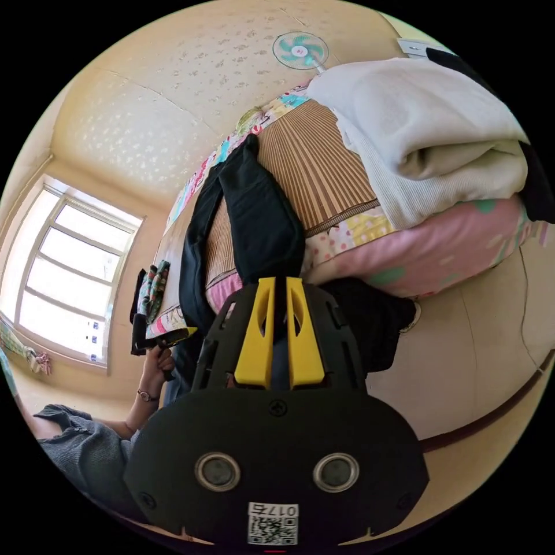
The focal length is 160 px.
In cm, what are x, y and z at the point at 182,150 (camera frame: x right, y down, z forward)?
(-100.7, -141.5, 120.0)

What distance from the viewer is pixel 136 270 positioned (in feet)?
4.850

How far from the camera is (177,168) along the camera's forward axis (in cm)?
138.7

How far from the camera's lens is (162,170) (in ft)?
4.412

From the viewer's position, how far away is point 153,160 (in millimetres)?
1189

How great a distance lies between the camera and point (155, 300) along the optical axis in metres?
0.670

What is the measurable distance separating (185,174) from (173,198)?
44.1cm

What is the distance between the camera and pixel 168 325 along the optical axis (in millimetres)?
568

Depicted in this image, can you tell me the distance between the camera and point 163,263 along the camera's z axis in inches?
30.04

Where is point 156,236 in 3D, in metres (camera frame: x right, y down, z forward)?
(-1.588, -0.627, 1.738)

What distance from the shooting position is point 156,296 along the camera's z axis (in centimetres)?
68.2

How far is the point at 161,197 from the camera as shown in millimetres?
1683

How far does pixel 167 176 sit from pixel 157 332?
1.861 meters

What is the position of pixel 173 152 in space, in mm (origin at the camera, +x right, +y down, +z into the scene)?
(-1119, -1415, 1196)
